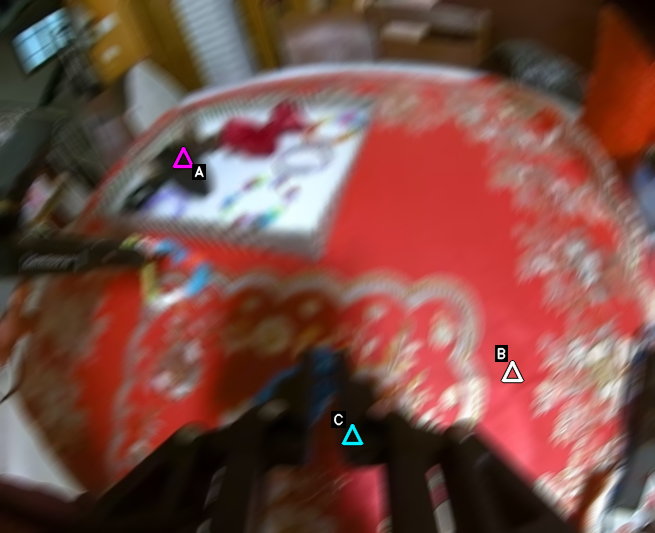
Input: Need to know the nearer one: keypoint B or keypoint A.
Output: Keypoint B.
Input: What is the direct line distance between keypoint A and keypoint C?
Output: 322 mm.
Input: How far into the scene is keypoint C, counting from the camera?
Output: 70 mm.
